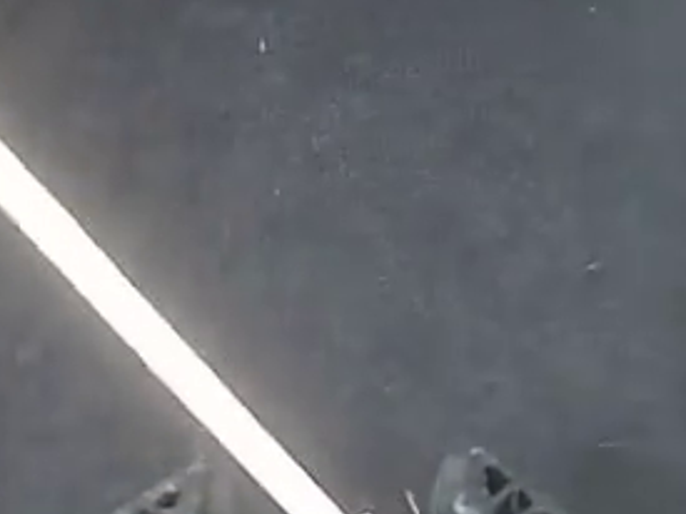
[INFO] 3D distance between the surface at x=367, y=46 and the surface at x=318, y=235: 1.4 in.
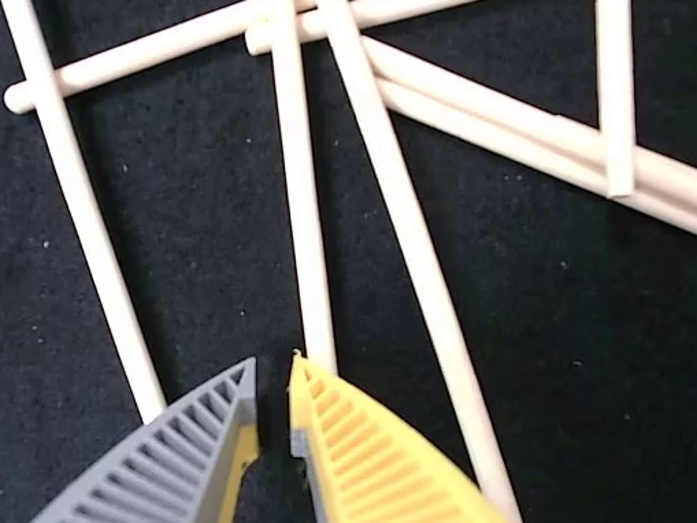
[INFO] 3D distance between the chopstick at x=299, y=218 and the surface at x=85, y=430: 2.5 in.
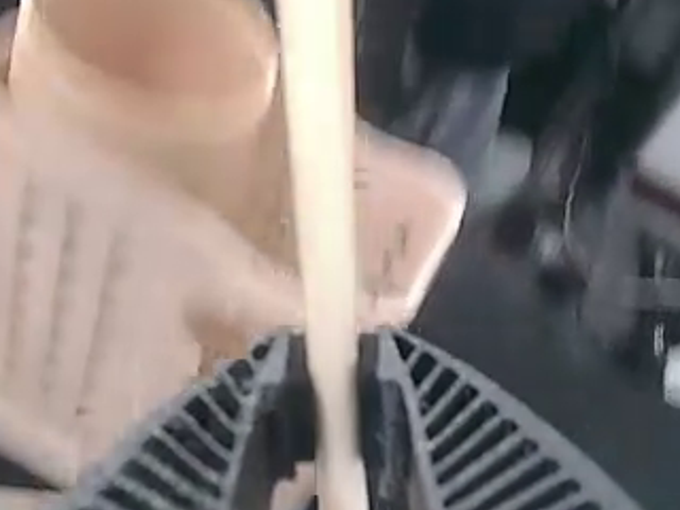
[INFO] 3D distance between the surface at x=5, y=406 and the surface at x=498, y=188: 34.5 in.
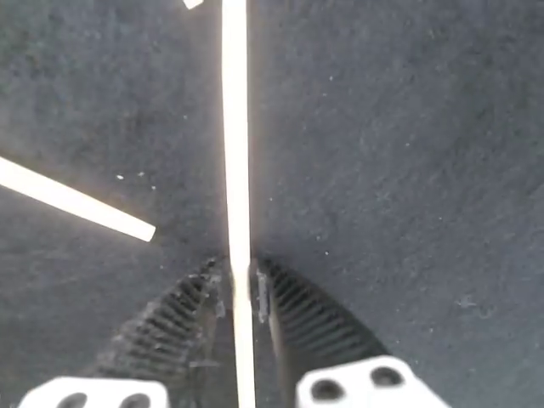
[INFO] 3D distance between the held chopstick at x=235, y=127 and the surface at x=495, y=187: 3.5 in.
